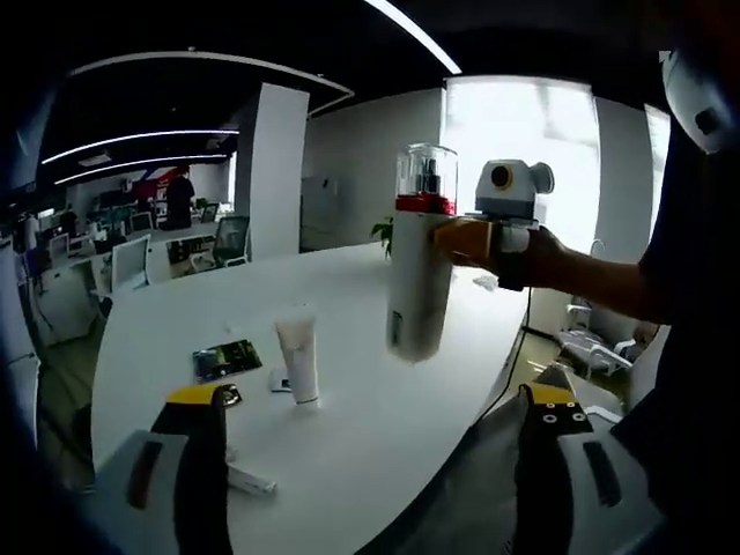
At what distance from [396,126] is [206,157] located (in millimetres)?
4877

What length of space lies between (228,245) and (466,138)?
8.749 ft

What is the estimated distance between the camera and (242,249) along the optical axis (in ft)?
6.488

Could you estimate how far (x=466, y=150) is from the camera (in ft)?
7.323

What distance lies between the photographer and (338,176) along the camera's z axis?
131.95 inches

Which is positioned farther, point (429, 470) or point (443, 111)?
point (443, 111)

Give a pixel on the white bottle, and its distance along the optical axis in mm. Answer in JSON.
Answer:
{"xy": [420, 278], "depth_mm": 166}

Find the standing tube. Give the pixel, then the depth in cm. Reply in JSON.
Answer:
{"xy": [300, 359], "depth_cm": 32.3}

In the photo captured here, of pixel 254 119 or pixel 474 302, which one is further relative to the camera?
pixel 254 119

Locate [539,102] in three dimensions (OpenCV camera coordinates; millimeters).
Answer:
(1657, -1760, 1536)

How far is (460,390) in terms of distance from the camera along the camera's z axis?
1.444 ft

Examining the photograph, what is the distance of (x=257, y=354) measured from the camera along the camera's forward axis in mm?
497

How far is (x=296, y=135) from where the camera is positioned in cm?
268.3

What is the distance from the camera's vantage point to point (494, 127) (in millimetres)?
1958

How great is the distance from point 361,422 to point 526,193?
404 millimetres

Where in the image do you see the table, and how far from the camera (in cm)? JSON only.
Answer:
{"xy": [382, 428], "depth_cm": 34.9}

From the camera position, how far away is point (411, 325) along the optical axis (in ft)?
0.581

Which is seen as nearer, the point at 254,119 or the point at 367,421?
the point at 367,421

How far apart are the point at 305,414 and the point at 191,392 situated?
13.13 inches

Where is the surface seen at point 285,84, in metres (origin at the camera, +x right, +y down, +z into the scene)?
(-1.159, -2.494, 2.268)
